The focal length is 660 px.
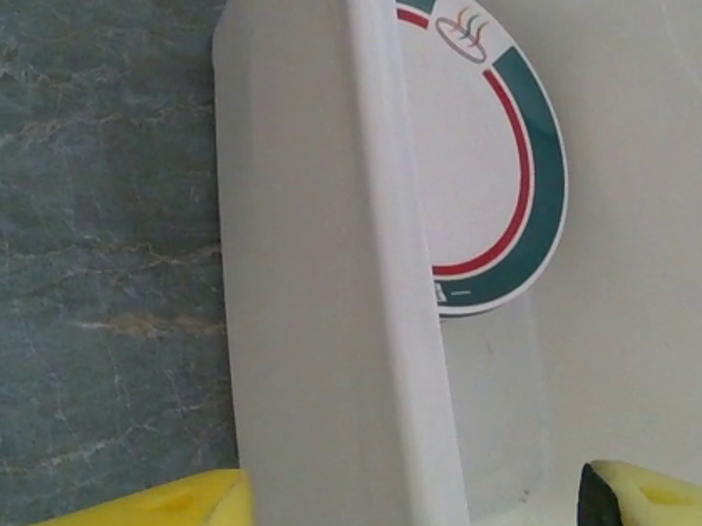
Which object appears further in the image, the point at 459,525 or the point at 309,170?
the point at 309,170

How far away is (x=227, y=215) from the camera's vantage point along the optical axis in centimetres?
30.1

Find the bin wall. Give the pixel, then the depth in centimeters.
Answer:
(300, 270), 22.3 centimeters

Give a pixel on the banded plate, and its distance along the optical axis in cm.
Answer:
(476, 153), 36.0 cm

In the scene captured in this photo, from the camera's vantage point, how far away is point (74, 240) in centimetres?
28.9

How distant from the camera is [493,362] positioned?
0.37m

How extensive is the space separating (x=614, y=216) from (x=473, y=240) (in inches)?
3.23

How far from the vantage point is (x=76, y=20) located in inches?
12.30

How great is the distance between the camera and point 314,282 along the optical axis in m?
0.21

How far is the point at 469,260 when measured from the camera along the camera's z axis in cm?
32.4

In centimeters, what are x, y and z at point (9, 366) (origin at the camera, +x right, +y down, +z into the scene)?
(-13.1, 4.0, 26.6)

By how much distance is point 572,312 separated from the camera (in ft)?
1.20

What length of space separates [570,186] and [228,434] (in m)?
0.23

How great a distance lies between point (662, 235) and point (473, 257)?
9.7 cm

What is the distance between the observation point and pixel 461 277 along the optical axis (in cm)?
31.6

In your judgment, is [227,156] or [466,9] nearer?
[227,156]

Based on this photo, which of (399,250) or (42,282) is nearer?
(399,250)

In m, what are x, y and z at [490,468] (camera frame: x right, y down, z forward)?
(0.076, 0.112, 0.355)
